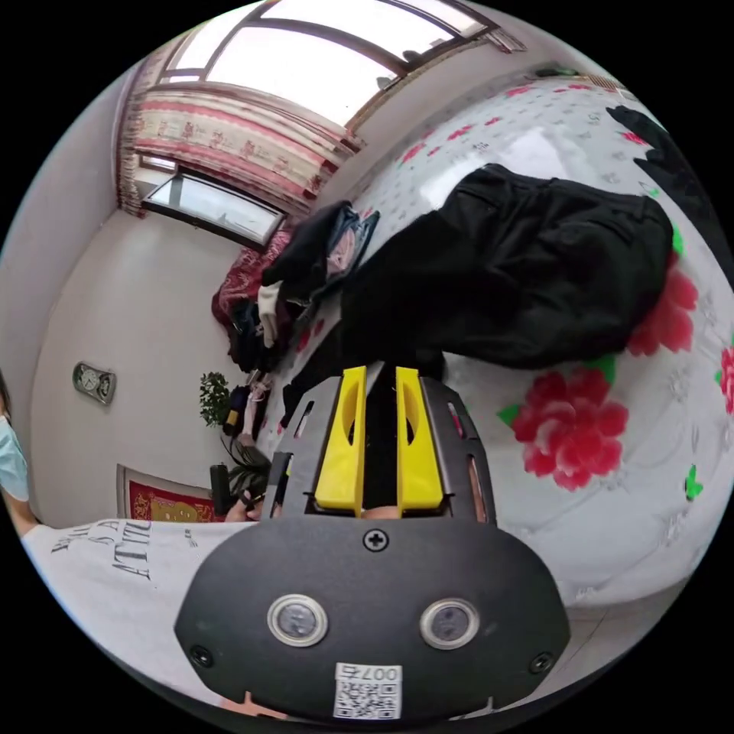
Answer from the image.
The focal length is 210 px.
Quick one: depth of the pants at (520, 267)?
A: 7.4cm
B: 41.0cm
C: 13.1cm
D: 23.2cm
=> D
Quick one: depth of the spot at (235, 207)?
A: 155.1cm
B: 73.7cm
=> A
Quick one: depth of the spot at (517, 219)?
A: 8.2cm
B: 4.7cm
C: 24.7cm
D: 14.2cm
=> C
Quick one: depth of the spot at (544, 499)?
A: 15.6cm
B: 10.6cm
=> A
